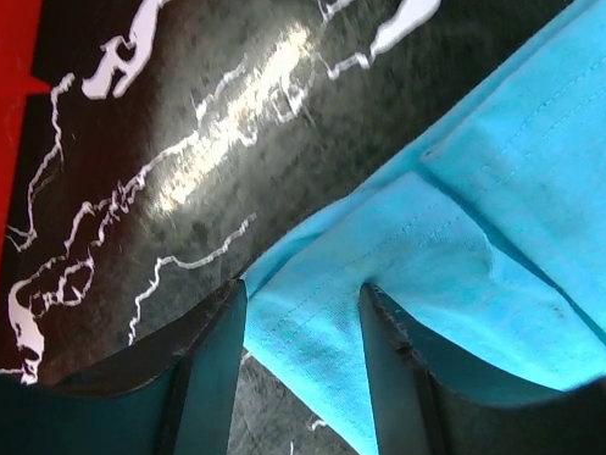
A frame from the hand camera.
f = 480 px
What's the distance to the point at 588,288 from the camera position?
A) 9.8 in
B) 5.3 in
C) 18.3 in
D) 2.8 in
B
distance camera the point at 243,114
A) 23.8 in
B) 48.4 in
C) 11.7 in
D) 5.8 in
D
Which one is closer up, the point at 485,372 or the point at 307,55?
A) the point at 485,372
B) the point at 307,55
A
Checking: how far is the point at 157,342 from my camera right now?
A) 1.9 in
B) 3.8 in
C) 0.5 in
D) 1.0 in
B
